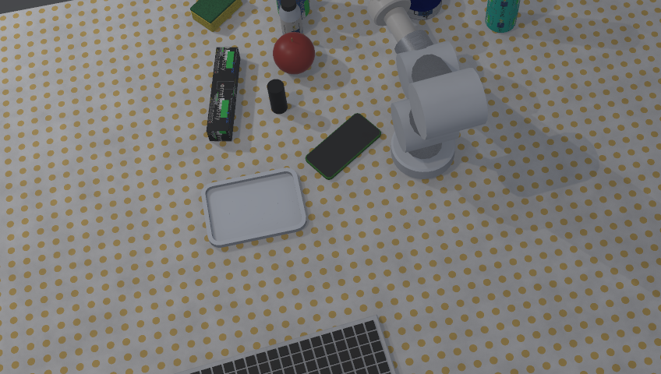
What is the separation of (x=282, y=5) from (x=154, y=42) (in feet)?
0.95

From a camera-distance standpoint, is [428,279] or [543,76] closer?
[428,279]

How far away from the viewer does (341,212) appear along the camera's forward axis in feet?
5.54

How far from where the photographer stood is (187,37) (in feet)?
6.23

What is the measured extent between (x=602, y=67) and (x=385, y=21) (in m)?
0.43

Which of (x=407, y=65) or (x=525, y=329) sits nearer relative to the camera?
(x=525, y=329)

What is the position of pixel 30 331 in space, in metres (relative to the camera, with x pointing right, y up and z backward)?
(-0.523, -0.252, -1.612)

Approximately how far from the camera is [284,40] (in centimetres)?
178.7

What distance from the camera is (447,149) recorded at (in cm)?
169.8

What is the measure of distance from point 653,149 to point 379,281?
0.57 meters

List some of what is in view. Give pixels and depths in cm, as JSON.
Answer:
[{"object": "box", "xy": [224, 94], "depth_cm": 177.8}, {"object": "bottle", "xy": [290, 17], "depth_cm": 181.7}]

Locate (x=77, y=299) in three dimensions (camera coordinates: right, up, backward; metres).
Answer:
(-0.447, -0.199, -1.636)

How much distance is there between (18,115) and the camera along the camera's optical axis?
182.9 cm

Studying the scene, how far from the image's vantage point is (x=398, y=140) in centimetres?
166.9

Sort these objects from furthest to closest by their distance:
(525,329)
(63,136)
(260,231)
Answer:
1. (63,136)
2. (260,231)
3. (525,329)

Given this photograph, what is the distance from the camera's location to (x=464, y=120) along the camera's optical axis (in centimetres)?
140.5

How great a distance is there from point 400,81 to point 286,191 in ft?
1.03

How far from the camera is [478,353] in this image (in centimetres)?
155.0
